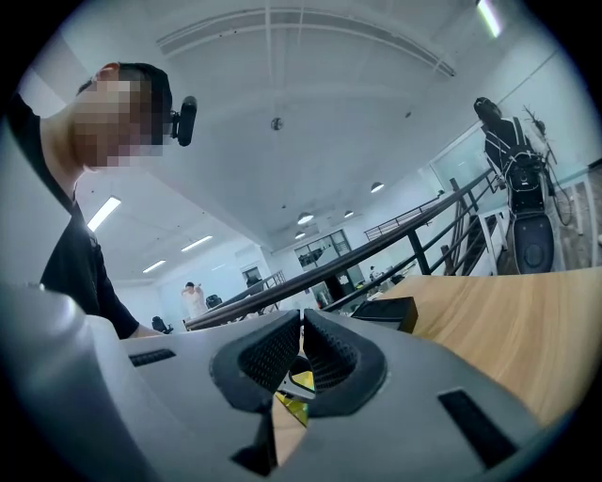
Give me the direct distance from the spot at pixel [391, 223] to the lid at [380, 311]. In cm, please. 702.2 cm
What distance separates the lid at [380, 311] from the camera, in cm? 41.6 cm
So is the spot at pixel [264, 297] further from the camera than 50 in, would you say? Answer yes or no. No
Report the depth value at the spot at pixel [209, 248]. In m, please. 5.109 m
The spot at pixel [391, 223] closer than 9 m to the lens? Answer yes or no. Yes
